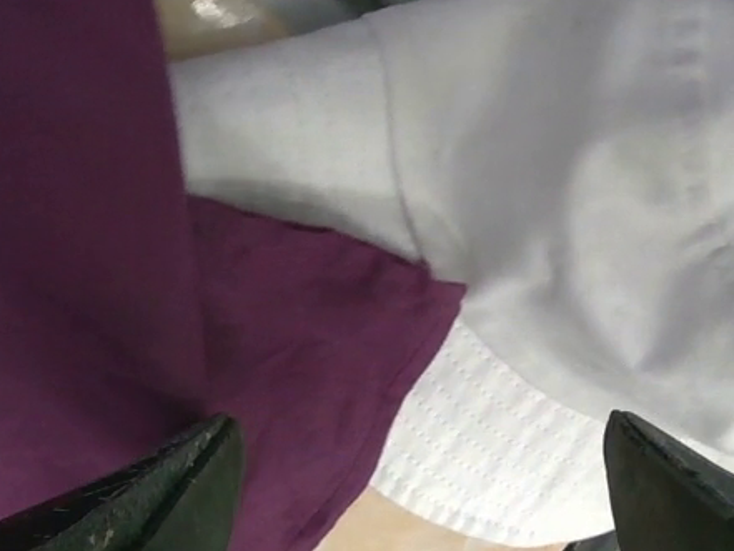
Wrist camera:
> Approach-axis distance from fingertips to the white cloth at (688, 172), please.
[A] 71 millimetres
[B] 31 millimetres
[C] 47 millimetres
C
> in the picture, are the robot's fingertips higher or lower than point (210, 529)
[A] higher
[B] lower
A
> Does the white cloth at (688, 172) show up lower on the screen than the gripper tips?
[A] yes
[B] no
B
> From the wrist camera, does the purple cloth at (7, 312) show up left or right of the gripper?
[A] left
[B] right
A
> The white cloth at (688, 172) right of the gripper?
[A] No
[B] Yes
B
